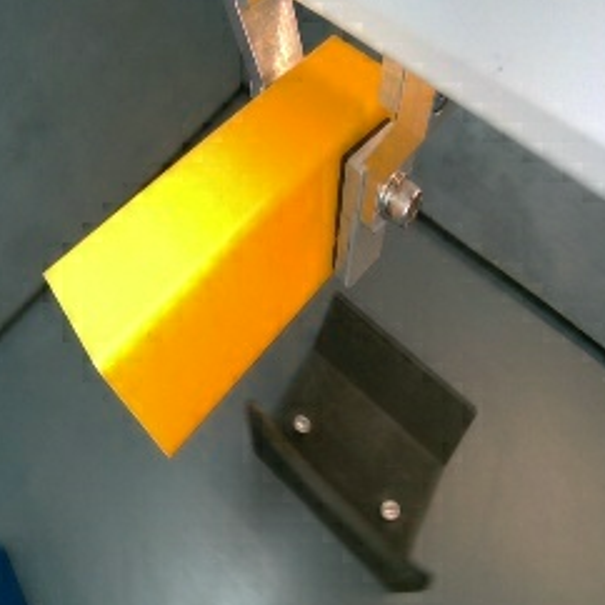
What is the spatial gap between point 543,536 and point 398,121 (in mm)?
274

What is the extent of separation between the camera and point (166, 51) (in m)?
0.378

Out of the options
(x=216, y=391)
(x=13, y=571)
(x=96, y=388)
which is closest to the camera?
(x=216, y=391)

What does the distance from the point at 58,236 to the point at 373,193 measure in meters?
0.316

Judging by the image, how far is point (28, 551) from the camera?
0.849 feet

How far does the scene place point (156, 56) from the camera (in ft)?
1.223

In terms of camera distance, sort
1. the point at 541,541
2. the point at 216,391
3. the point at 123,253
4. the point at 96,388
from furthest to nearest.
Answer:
the point at 96,388 > the point at 541,541 > the point at 216,391 > the point at 123,253

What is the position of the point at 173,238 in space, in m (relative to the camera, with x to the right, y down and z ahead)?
(-0.033, -0.012, 0.101)

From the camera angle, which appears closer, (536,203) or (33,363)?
(33,363)

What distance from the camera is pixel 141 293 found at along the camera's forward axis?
94mm

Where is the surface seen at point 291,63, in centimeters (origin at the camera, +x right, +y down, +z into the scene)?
(-0.4, -6.2, 13.5)

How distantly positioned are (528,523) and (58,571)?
1.072ft

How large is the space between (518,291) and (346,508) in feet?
0.771

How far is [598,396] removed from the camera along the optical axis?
0.321 metres

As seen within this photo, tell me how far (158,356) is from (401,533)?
0.227 m

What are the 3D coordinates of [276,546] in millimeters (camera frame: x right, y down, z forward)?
(-18, 126, 268)

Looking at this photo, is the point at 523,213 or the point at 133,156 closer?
the point at 523,213

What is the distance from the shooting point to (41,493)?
0.895 feet

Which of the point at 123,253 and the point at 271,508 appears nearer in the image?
the point at 123,253

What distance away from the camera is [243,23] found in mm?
121

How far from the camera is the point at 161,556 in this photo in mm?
262

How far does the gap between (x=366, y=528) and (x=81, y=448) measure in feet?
0.695

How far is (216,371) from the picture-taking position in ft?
0.392
